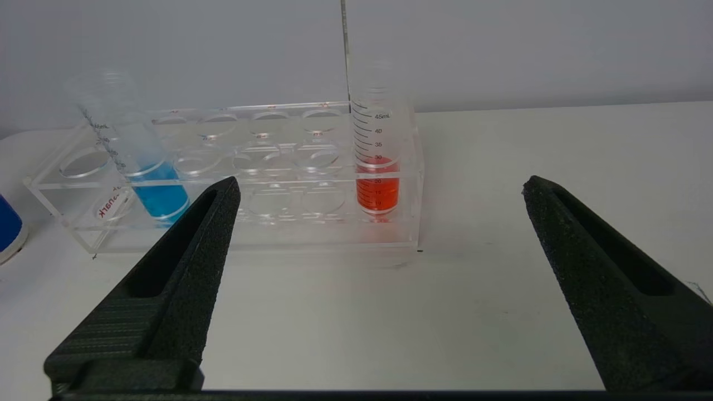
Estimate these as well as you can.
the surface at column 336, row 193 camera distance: 301 mm
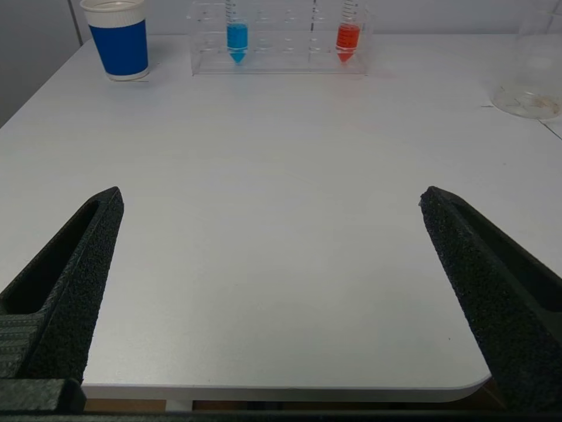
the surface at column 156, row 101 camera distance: 451 mm
